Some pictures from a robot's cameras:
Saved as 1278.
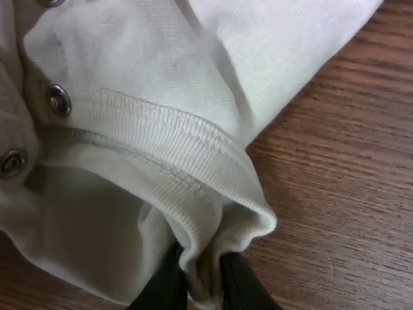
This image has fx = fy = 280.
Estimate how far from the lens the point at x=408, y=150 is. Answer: 8.4 cm
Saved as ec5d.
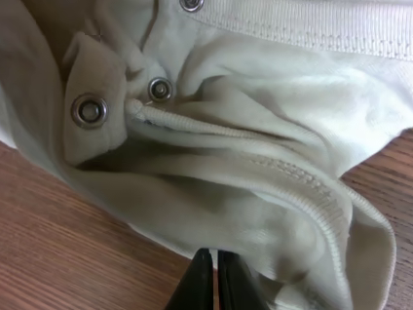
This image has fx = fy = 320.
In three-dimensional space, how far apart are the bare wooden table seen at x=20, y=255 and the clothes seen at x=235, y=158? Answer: 16.5 cm
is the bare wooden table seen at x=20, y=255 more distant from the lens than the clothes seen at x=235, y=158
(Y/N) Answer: Y
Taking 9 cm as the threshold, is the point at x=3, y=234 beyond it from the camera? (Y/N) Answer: Y
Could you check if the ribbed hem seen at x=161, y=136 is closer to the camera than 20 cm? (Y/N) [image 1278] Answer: Y
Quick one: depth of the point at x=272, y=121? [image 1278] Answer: 9.0 cm
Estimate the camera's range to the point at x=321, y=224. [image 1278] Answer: 9.7 cm
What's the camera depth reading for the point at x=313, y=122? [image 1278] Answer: 8.8 cm
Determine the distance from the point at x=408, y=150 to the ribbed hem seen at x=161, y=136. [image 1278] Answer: 7.5 cm
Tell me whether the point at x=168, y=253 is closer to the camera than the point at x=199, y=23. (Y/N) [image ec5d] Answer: N
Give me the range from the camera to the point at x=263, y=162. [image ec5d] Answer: 9.7 cm
